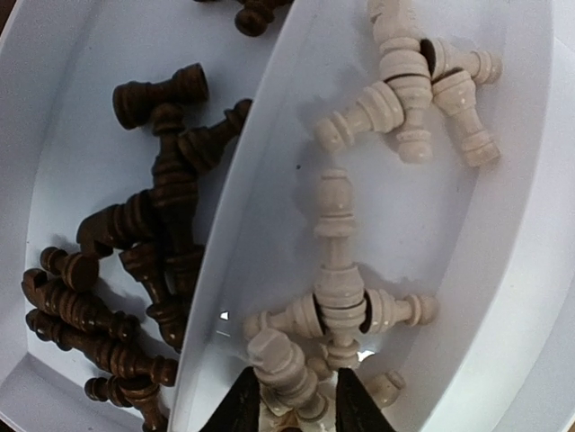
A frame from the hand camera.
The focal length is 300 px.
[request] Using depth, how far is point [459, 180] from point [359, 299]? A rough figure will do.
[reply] Around 57 mm
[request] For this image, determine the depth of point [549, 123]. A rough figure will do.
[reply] Around 96 mm
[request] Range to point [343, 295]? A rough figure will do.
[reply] Around 91 mm
